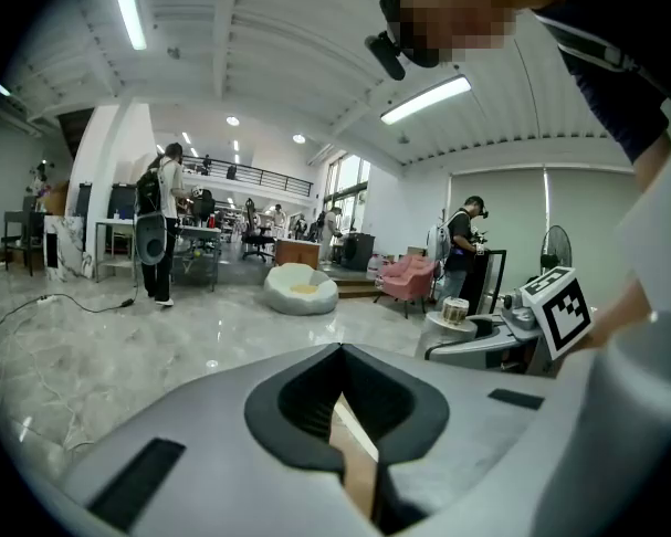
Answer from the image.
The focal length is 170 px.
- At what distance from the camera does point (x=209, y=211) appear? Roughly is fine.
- Point (x=209, y=211) lies at roughly 2.4 metres from the camera.
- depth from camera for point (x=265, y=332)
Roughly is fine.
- In this image, the depth of point (x=265, y=332) is roughly 1.3 metres.
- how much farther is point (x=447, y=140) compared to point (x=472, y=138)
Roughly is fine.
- Along the optical axis, point (x=447, y=140) is offset behind point (x=472, y=138) by 0.3 metres.
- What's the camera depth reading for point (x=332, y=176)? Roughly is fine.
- The depth of point (x=332, y=176) is 6.1 metres.
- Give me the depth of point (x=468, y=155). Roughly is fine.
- The estimated depth of point (x=468, y=155) from the camera is 2.2 metres.
